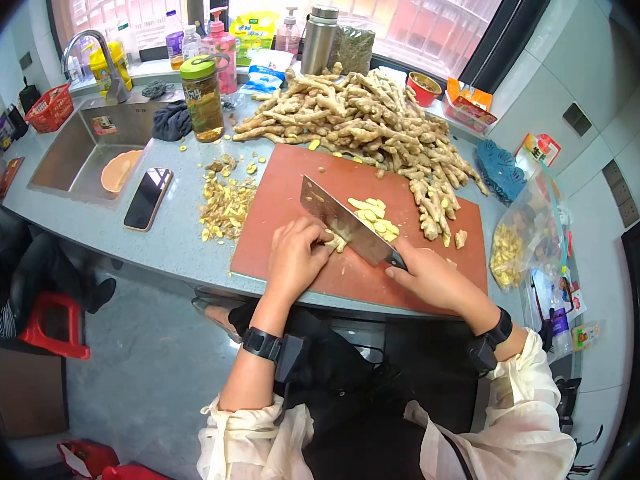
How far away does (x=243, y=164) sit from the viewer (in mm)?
487

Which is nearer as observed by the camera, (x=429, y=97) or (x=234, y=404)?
(x=234, y=404)

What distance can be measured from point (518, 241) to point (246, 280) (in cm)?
66.7

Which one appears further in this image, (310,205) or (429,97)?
(429,97)

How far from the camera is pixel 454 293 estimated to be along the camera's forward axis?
280 millimetres

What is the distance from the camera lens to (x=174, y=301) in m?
1.107

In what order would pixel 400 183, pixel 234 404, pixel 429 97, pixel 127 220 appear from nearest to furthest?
pixel 234 404, pixel 127 220, pixel 400 183, pixel 429 97

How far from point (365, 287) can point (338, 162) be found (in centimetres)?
27.5

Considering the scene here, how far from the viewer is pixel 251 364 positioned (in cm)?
29.6

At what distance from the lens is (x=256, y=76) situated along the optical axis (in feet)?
1.834

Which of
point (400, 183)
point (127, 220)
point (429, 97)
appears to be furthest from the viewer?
point (429, 97)

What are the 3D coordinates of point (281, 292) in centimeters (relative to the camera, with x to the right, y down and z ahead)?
(-5.5, 7.4, 33.9)

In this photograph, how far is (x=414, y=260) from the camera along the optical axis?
0.315 metres

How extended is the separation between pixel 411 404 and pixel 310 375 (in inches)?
8.94

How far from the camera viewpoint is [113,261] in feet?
3.236

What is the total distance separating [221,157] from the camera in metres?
0.474

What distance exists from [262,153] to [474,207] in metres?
0.538

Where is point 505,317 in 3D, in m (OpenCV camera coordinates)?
(0.263, 0.111, 0.261)

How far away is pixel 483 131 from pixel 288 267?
805 mm

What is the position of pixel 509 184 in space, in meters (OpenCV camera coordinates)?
(0.672, -0.190, 0.658)

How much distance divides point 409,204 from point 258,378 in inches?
17.32

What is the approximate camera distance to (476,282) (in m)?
0.460
